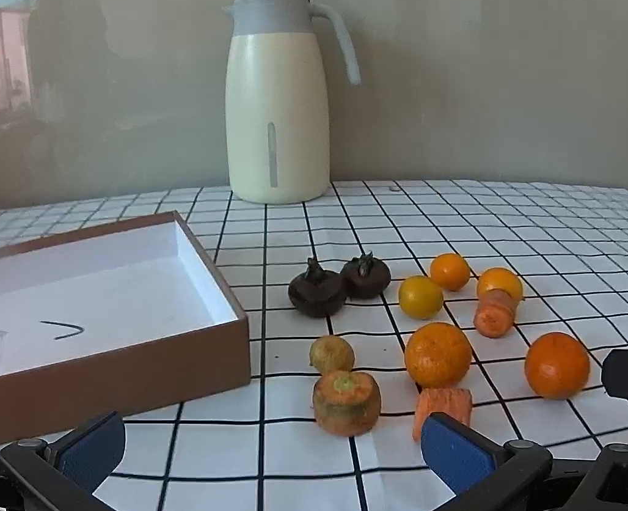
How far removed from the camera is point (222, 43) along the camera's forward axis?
586 millimetres

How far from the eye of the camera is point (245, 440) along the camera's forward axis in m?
0.22

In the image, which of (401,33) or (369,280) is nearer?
(369,280)

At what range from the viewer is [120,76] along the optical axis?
0.59 meters

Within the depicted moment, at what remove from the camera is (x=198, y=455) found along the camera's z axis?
20.9cm

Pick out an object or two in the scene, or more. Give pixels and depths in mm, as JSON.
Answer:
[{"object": "cream thermos jug", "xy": [278, 116], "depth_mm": 518}, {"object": "shallow brown box", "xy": [153, 391], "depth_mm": 232}]

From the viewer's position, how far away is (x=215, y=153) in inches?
25.43

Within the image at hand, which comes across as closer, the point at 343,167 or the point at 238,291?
the point at 238,291

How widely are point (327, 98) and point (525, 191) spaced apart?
326 millimetres

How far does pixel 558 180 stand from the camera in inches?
27.70

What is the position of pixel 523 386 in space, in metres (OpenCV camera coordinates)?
(0.132, 0.077, 0.255)

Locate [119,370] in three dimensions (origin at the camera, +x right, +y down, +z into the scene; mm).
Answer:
(-101, 59, 217)

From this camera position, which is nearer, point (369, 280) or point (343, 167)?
point (369, 280)

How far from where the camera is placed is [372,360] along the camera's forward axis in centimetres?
28.3

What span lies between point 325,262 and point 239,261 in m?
0.08

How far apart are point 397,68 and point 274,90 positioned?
21.6 cm

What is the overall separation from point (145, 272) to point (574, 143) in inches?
27.54

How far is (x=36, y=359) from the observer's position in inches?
10.58
